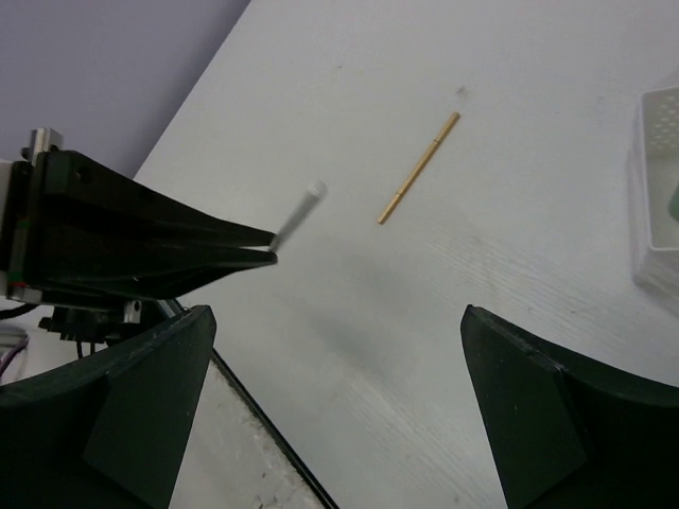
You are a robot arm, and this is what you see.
Query: Please estimate how far the white compartment box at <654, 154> lies ahead of the gripper tips along its pointing axis. I need it in metres.
Result: Roughly 0.219 m
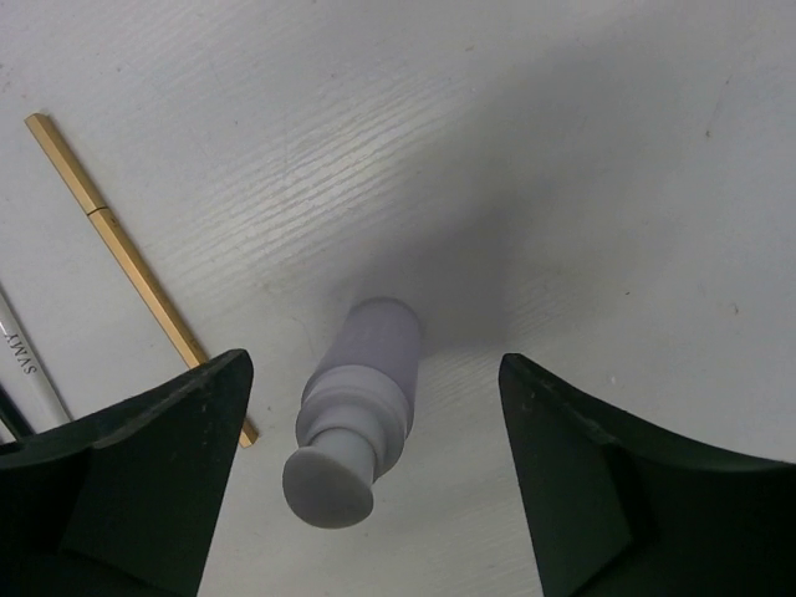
Query: Please estimate how far the white pencil at <51, 404> lies ahead of the gripper tips along its pointing axis. I need it in metres.
Result: Roughly 0.018 m
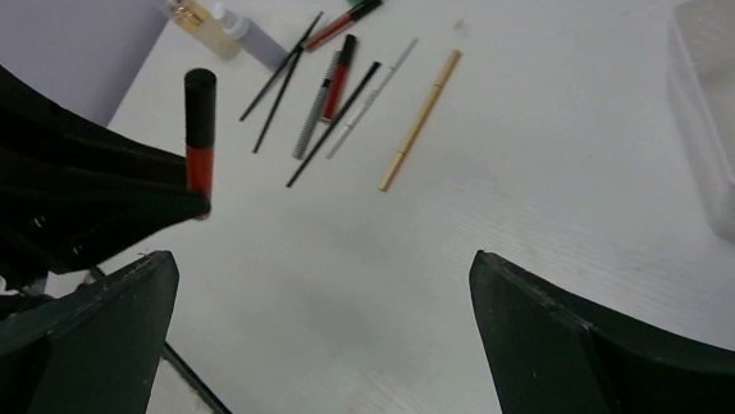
Query: Please estimate how far the gold stick lies ahead of the gripper tips along its pointing axis. I need it in metres.
Result: Roughly 0.328 m
